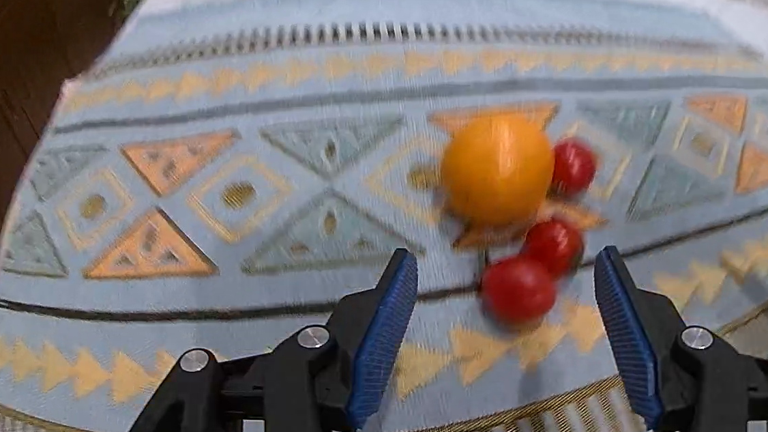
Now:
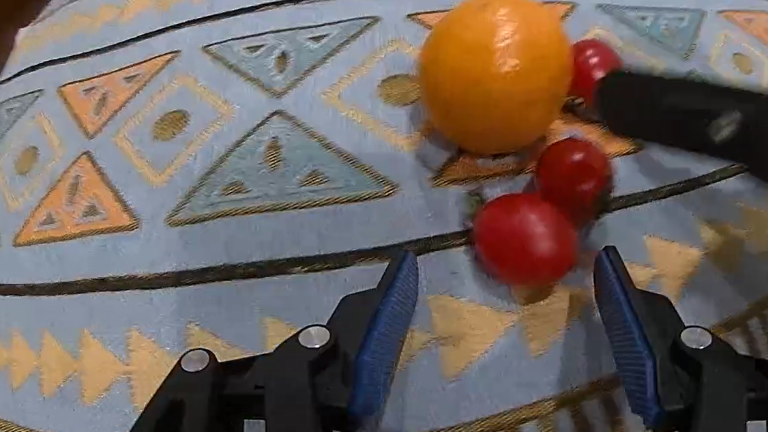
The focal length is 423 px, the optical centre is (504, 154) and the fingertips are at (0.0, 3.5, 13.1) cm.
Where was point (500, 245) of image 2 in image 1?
[500, 292]
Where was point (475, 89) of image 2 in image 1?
[481, 178]
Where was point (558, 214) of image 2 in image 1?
[543, 270]
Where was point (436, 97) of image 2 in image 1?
[452, 185]
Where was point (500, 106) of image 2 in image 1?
[500, 191]
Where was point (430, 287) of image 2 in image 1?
[449, 322]
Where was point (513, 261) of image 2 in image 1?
[509, 304]
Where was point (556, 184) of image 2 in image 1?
[542, 248]
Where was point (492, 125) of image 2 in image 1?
[494, 205]
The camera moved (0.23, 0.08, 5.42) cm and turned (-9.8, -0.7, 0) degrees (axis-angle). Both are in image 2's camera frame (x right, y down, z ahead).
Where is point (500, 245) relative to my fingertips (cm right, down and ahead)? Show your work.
Match in image 1: (500, 292)
Lens distortion: too large to triangulate
Depth by eye: about 11.7 cm
Right of the camera = (x - centre x) * depth / focal length = (500 - 504) * 11.7 / 423 = -0.1 cm
Down from the camera = (y - centre y) * depth / focal length = (245 - 154) * 11.7 / 423 = 2.5 cm
From the fingertips = (right, down, depth) - fingertips = (-0.1, 2.5, 11.7) - (0.0, 3.5, 13.1) = (-0.1, -1.0, -1.4) cm
Is that point where the fingertips would close? maybe
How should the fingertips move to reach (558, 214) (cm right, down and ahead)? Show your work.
Match in image 1: (543, 270)
Lens distortion: too large to triangulate
Depth by eye: about 12.3 cm
Right of the camera = (x - centre x) * depth / focal length = (558 - 504) * 12.3 / 423 = 1.6 cm
Down from the camera = (y - centre y) * depth / focal length = (214 - 154) * 12.3 / 423 = 1.7 cm
From the fingertips = (right, down, depth) - fingertips = (1.6, 1.7, 12.3) - (0.0, 3.5, 13.1) = (1.6, -1.8, -0.8) cm
Is that point where the fingertips would close? no
